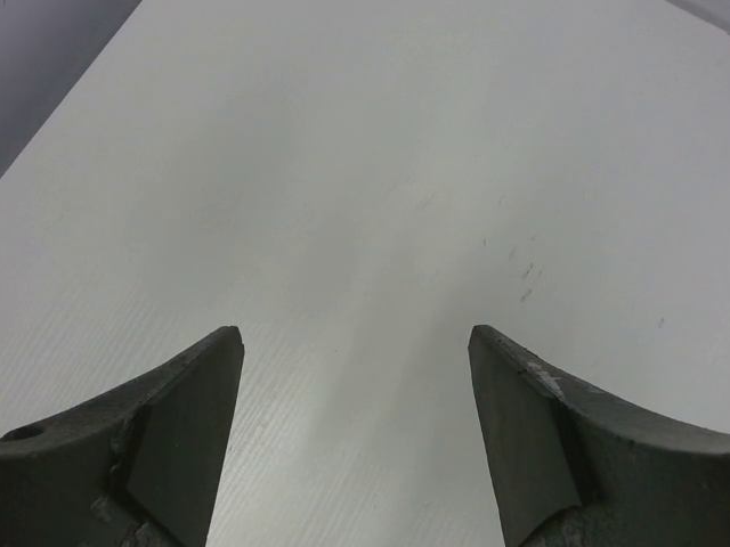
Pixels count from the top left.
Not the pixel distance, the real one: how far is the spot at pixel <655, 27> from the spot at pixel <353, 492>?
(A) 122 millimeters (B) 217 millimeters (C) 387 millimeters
(C) 387 millimeters
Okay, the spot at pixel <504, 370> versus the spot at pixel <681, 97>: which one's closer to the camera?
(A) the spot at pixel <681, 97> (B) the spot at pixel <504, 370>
(B) the spot at pixel <504, 370>
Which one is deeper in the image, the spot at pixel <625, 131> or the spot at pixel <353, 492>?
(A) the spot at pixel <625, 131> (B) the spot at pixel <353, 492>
(A) the spot at pixel <625, 131>
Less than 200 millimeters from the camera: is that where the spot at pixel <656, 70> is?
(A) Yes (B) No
(B) No
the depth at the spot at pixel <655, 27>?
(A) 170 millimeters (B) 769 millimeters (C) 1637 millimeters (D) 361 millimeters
(D) 361 millimeters
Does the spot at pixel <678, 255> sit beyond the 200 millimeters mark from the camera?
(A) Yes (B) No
(A) Yes
